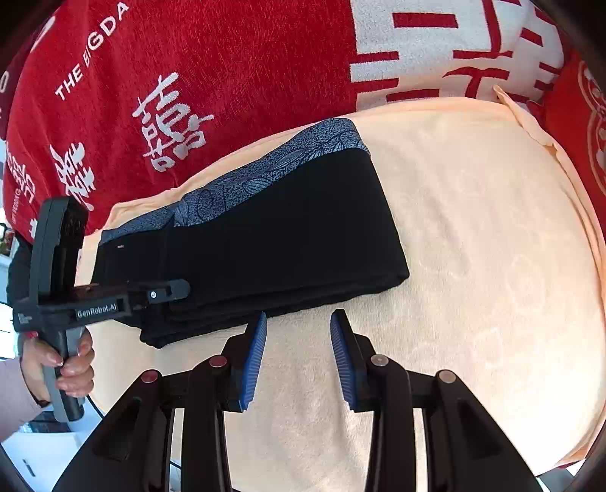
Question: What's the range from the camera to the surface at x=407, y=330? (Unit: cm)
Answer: 15.4

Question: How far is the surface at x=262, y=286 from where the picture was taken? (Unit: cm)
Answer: 16.9

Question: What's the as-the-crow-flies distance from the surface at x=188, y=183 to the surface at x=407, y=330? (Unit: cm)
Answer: 36.2

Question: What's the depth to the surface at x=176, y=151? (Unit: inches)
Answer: 11.2

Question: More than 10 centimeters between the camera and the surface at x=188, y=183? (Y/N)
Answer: Y.

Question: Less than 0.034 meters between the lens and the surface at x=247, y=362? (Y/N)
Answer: N.

